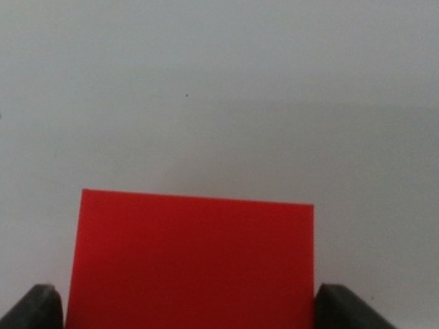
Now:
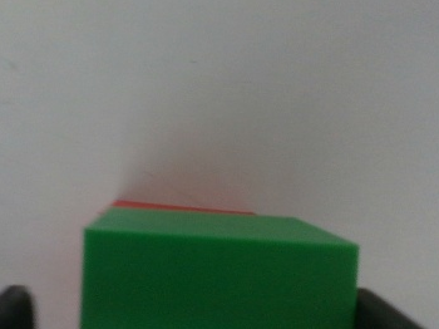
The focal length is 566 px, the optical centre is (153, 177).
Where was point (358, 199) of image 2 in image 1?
[405, 224]
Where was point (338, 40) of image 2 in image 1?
[350, 57]
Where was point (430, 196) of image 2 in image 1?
out of view
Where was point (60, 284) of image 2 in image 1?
out of view
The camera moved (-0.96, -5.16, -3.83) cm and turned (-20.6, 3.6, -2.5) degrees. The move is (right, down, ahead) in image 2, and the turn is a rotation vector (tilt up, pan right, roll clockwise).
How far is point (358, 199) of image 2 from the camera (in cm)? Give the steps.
Same point in image 1: (405, 224)
Lens distortion: small
Without the rotation = (405, 224) rotated by (20.6, -3.6, 2.5) degrees = (373, 28)
Parallax in y = 28 − 199 = -171 px
Pixels from centre = 28 − 177 = -149 px
Depth = (focal length × move down − pixels from centre × move ahead) ÷ parallax = (566 × (-5.16) − (-149) × (-3.83)) ÷ (-171) = (-2920.56 − 570.67) ÷ (-171) = -3491.23 ÷ (-171) = 20.4 cm
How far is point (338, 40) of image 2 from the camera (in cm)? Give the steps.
Same point in image 1: (350, 57)
Lens distortion: small
Without the rotation = (350, 57) rotated by (20.6, -3.6, 2.5) degrees = (348, -169)
Parallax in y = -169 − 40 = -209 px
Pixels from centre = -169 − 177 = -346 px
Depth = (focal length × move down − pixels from centre × move ahead) ÷ parallax = (566 × (-5.16) − (-346) × (-3.83)) ÷ (-209) = (-2920.56 − 1325.18) ÷ (-209) = -4245.74 ÷ (-209) = 20.3 cm
